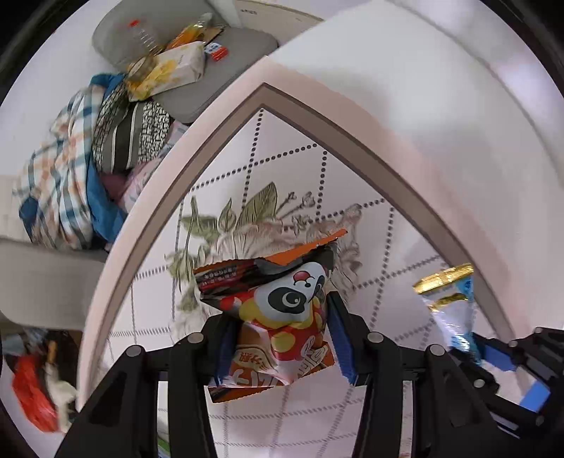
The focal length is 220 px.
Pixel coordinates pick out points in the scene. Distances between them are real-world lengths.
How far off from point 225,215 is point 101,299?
0.189m

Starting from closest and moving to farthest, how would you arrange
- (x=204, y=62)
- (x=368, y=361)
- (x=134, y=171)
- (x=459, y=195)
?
(x=368, y=361) → (x=459, y=195) → (x=204, y=62) → (x=134, y=171)

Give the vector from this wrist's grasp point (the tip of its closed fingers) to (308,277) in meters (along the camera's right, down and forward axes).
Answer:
(0.012, -0.018, -0.033)

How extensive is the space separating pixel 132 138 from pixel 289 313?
26.55 inches

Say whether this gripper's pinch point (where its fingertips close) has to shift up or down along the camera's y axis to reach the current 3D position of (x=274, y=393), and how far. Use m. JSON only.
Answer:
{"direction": "down", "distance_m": 0.101}

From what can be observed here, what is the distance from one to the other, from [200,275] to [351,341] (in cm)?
7.5

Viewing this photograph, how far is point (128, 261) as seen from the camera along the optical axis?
17.1 cm

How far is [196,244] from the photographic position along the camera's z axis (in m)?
0.163

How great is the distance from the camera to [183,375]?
54 mm

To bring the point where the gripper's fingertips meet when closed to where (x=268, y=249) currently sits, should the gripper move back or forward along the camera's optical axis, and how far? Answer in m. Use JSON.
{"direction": "forward", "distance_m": 0.025}

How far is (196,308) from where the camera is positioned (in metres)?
0.163

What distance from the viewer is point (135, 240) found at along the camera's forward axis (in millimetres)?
169

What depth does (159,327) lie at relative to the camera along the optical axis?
6.66 inches

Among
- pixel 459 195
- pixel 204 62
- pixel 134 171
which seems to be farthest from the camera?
pixel 134 171

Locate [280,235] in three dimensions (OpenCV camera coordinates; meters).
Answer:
(-0.002, -0.003, 0.155)

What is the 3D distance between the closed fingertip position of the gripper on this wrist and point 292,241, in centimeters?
4.1

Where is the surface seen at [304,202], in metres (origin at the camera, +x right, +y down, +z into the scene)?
(0.015, -0.027, 0.153)

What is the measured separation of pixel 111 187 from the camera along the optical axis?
522 mm

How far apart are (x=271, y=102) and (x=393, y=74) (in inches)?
4.91

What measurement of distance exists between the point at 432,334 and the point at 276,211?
0.549 feet

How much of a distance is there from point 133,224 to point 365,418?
8.61 inches

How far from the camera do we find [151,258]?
0.553 feet

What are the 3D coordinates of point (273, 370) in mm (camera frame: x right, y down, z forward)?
(-5, 58, 83)

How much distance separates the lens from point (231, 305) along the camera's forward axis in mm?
92

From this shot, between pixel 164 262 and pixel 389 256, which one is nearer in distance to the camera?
pixel 389 256

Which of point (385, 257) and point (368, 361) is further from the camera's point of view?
point (385, 257)

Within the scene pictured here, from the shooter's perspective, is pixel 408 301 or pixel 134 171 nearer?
pixel 408 301
